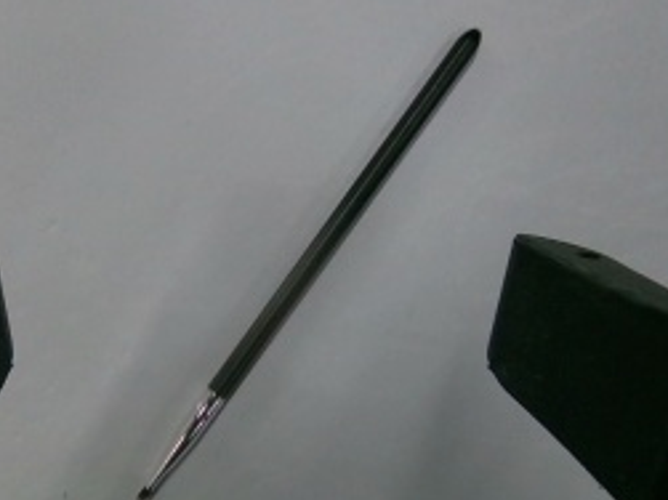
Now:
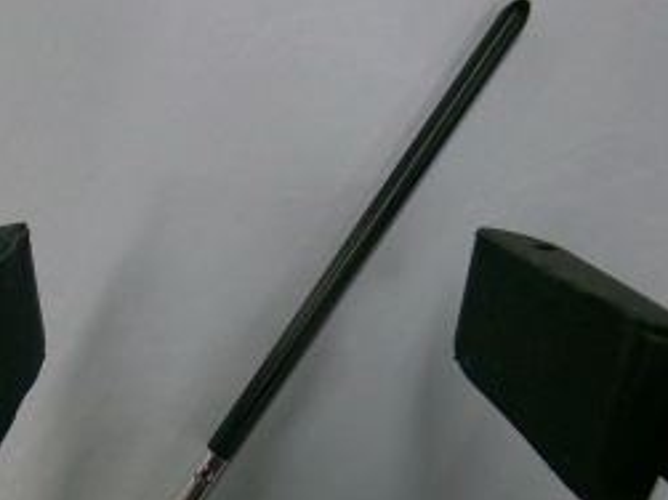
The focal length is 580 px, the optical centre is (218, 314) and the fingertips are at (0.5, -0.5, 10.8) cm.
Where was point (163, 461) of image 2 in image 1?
[169, 400]
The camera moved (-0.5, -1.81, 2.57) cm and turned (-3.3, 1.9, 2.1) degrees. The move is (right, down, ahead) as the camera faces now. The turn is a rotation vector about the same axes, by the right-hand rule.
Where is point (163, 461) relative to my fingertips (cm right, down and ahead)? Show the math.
Same point in image 1: (169, 400)
Lens distortion: small
Without the rotation = (169, 400) rotated by (3.3, -1.9, -2.1) degrees = (153, 368)
Parallax in y = 368 - 461 = -93 px
Pixels from centre = 368 - 314 = 54 px
Depth = (focal length · move down - pixels from centre · move ahead) / parallax = (580 · (-1.81) - 54 · 2.57) / (-93) = (-1049.8 - 138.78) / (-93) = -1188.58 / (-93) = 12.8 cm
Right of the camera = (x - centre x) · depth / focal length = (163 - 218) · 12.8 / 580 = -1.2 cm
Down from the camera = (y - centre y) · depth / focal length = (461 - 314) · 12.8 / 580 = 3.2 cm
From the fingertips = (right, down, depth) - fingertips = (-1.2, 3.2, 12.8) - (0.5, -0.5, 10.8) = (-1.7, 3.7, 2.0) cm
Between the fingers? no
